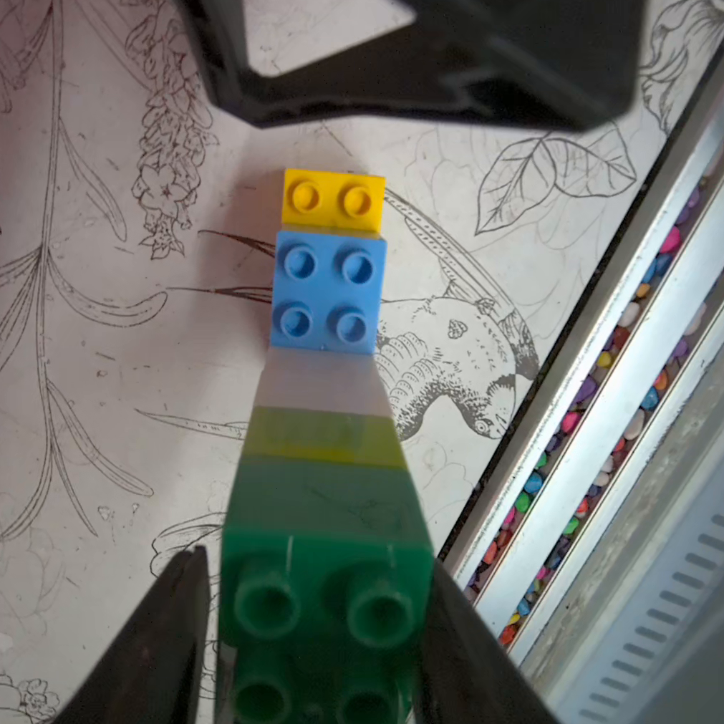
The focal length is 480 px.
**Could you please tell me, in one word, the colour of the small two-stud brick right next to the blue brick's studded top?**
Yellow

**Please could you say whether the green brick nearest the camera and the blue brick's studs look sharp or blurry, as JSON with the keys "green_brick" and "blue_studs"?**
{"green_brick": "blurry", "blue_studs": "sharp"}

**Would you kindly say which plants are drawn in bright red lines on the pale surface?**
The drawn lines are black, not red.

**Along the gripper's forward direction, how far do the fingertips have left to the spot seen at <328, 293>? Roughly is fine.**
6 cm

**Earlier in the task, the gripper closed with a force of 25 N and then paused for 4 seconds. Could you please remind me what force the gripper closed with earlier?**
25 N

